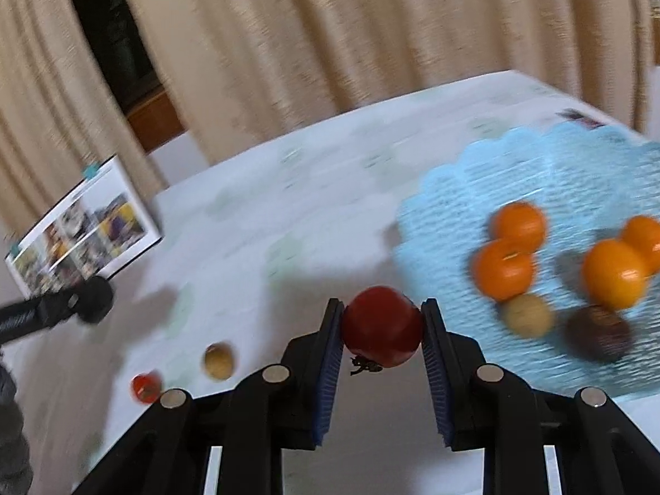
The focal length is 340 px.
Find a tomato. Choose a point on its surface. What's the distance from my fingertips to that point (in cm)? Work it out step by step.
Where the fingertips would meet: pixel (382, 318), depth ≈ 12.9 cm
Tomato: pixel (381, 327), depth ≈ 10.7 cm
Forward = object depth - fingertip depth = 10.7 - 12.9 = -2.2 cm
Right of the fingertips ≈ 0.0 cm
Down from the fingertips ≈ -0.3 cm
Total distance = √(forward² + right² + down²) = √((-2.2)² + 0.0² + (-0.3)²) = 2.2 cm
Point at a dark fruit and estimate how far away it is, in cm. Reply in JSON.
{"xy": [598, 335], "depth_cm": 13.5}
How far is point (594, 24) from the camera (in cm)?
61.6
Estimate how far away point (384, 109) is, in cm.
47.6
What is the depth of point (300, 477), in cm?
15.0
